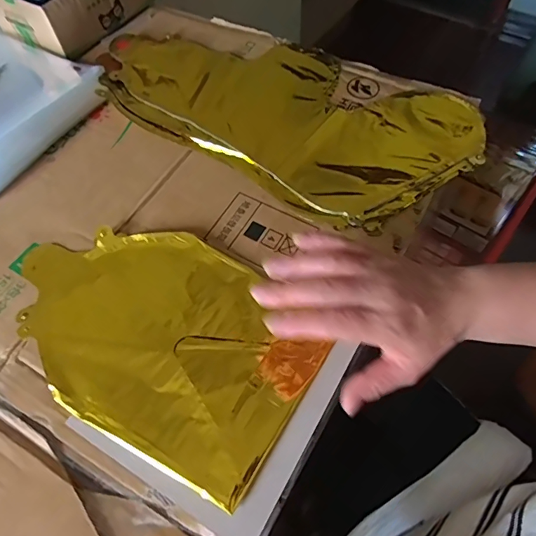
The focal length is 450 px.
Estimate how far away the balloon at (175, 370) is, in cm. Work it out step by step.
Edge pixels: (22, 255), (287, 422)
True size ≈ 26.2 cm
Size in pixels = √((287 − 22)² + (422 − 255)²) = 313 px
Depth = focal length × true size ÷ size in pixels = 450 × 26.2 ÷ 313 = 37.7 cm
